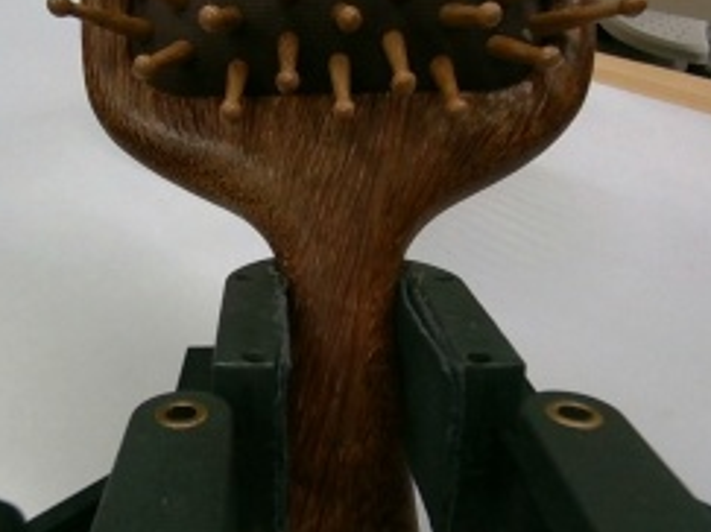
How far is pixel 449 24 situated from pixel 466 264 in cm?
18.8

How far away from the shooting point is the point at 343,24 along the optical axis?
0.083 metres

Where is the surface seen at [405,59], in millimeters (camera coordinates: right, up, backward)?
(6, 27, -85)

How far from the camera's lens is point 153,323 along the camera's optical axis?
23.4cm

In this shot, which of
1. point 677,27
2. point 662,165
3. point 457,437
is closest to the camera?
point 457,437

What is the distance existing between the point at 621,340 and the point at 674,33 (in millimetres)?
1786

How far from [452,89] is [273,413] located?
1.87 inches

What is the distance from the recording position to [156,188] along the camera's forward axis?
301 mm

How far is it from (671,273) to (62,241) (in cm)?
25.5

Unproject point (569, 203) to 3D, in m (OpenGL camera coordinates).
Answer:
(0.097, 0.029, -0.306)

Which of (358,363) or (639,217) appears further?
(639,217)

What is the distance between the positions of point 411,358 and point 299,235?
0.86 inches

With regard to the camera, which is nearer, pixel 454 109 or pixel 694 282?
pixel 454 109

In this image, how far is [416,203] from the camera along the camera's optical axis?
0.285ft

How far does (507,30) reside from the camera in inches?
3.53

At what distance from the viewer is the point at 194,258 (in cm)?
26.3

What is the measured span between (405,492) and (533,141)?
0.052m

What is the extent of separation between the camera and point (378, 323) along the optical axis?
8.9 cm

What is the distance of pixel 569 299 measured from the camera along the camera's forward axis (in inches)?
10.11

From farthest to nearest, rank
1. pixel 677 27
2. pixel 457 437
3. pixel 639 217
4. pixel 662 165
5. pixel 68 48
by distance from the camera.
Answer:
pixel 677 27, pixel 68 48, pixel 662 165, pixel 639 217, pixel 457 437

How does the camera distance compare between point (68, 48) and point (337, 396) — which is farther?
point (68, 48)

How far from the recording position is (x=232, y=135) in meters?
0.082

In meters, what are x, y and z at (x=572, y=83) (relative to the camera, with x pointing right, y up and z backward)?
(0.030, 0.026, -0.093)
